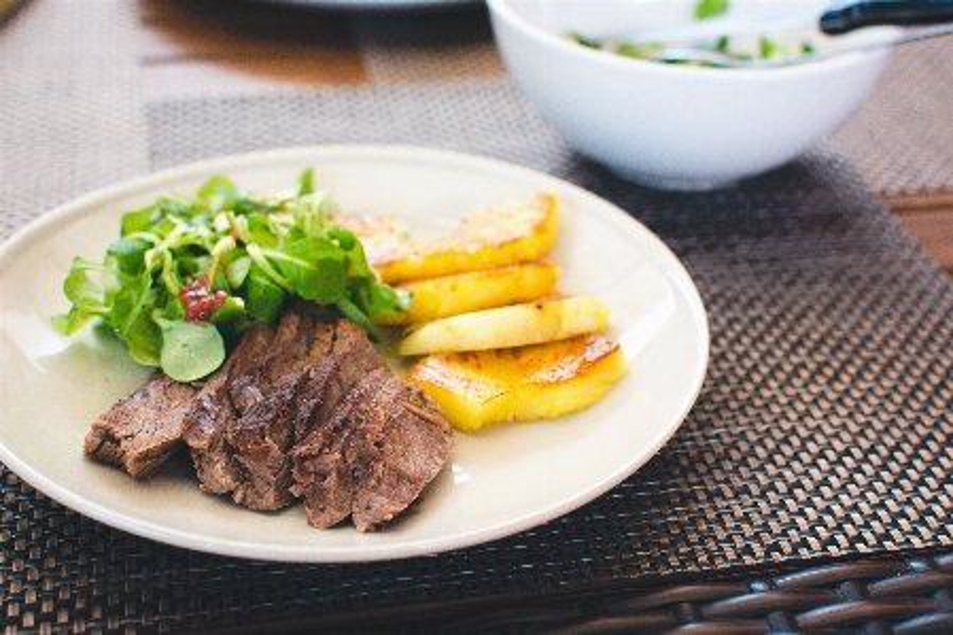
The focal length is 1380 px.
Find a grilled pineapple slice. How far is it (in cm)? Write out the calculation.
Pixel: (521, 381)
Opposite edges: (408, 379), (627, 368)
Apparent size = √((627 - 408)² + (379 - 368)²) = 219 px
Real size ≈ 8.3 cm
Distance = focal length × real size / apparent size = 1380 × 8.3 / 219 = 52.3 cm
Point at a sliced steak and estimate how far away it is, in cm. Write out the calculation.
Pixel: (298, 408)
Opposite edges: (236, 500), (353, 325)
Apparent size = √((353 - 236)² + (500 - 325)²) = 211 px
Real size ≈ 7.4 cm
Distance = focal length × real size / apparent size = 1380 × 7.4 / 211 = 48.4 cm
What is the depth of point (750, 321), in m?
0.608
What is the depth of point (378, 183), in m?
0.645
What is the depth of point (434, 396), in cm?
51.7
